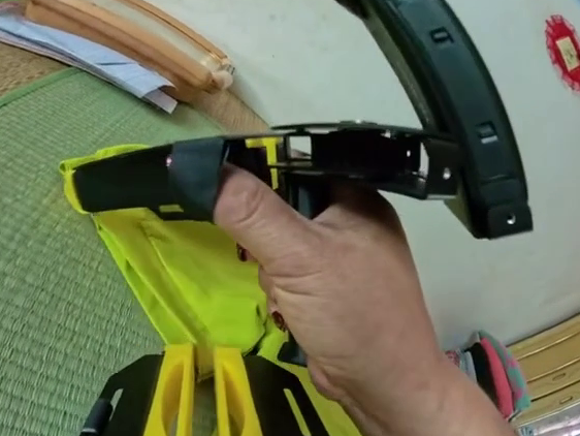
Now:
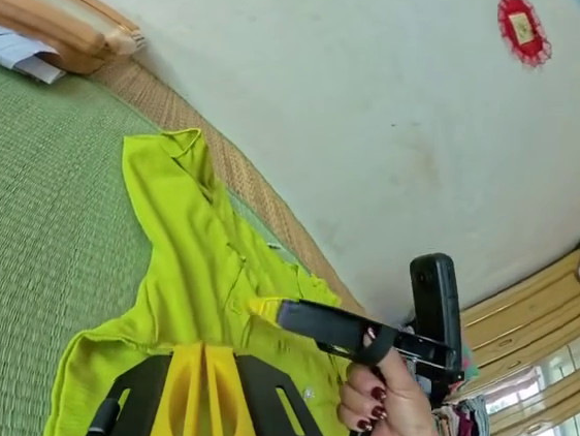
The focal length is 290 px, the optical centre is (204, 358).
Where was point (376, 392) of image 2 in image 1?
moved
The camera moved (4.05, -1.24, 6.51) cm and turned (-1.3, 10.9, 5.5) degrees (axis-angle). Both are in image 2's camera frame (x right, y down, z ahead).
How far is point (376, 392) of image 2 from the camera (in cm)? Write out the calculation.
Match in image 1: it moved, so can't triangulate
Estimated depth ~ 20.9 cm
